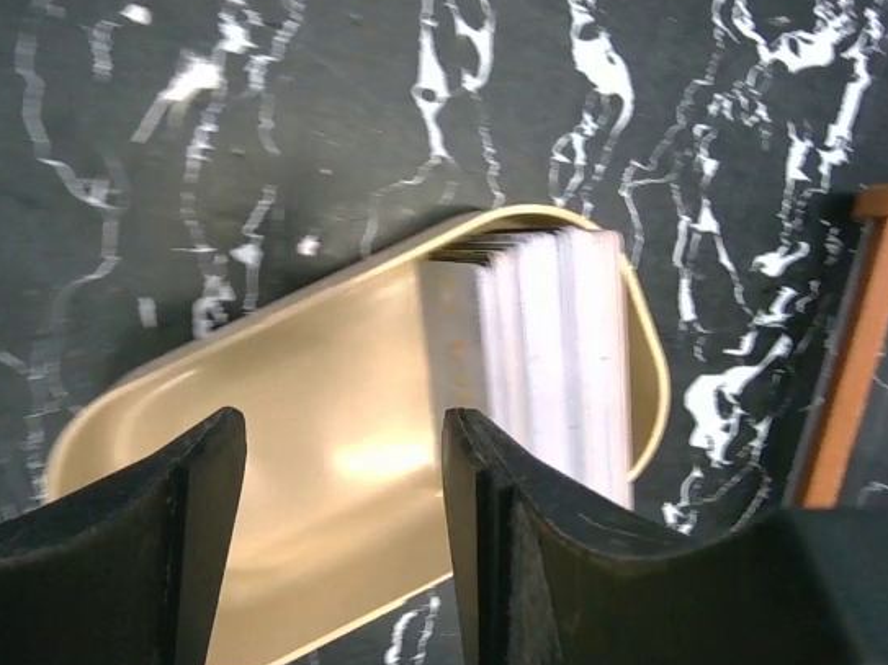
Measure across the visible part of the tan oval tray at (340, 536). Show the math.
Real size ~ 10.1 cm
Opposite edges: (290, 298), (431, 585)
Size in the image = sqrt((431 - 290)**2 + (585 - 298)**2) = 320 px
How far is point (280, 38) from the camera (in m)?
0.21
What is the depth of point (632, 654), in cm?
5.5
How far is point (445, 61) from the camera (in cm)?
21.8
